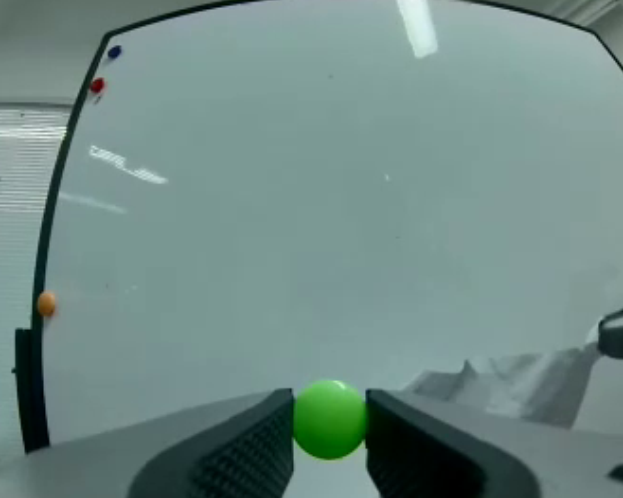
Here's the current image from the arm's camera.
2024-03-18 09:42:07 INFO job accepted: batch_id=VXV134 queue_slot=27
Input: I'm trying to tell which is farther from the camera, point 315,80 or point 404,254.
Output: point 315,80
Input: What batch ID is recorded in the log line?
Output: The batch ID recorded is VXV134.
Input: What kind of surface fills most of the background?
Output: A whiteboard
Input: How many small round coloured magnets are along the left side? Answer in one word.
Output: Three
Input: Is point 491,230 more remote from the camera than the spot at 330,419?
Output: Yes.
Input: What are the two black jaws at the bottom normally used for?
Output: Gripping and holding objects
